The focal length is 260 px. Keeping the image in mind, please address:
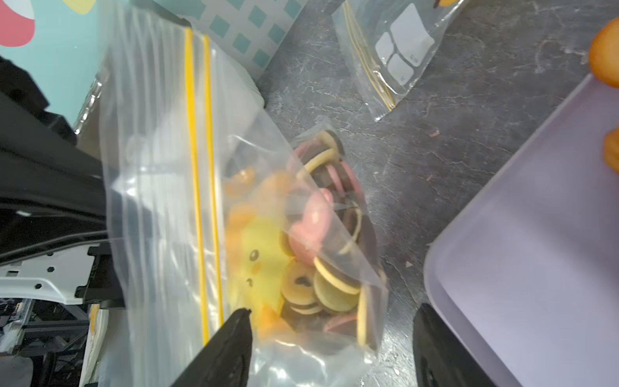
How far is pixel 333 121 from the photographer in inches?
13.53

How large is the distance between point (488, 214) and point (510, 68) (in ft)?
0.382

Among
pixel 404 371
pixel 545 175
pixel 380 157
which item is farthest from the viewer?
pixel 380 157

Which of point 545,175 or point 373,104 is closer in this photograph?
point 545,175

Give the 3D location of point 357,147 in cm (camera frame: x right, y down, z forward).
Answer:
(5.6, -5.0, 30.1)

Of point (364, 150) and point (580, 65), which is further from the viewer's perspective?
point (364, 150)

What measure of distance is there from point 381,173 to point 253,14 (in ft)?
1.508

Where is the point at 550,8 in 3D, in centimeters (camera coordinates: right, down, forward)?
(19.3, -13.7, 19.0)

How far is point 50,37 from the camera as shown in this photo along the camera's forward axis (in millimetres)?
445

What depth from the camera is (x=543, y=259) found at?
160 millimetres

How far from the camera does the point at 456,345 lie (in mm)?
73

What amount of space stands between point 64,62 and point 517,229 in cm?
67.7

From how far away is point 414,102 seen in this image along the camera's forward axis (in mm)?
260

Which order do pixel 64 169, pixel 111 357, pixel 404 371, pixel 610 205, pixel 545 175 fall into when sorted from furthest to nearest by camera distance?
pixel 111 357 > pixel 404 371 > pixel 545 175 > pixel 610 205 > pixel 64 169

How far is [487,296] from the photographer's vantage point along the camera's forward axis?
6.98 inches

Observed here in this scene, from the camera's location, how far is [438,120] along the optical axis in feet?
0.777

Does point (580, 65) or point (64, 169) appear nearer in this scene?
point (64, 169)

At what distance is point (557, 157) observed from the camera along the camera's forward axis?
165 millimetres

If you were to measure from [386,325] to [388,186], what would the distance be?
0.382 feet

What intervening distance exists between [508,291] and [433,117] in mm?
148

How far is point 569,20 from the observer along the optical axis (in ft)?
0.588

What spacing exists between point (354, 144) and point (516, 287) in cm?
19.6

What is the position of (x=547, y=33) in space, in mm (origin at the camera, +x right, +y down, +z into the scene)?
(187, -117, 188)
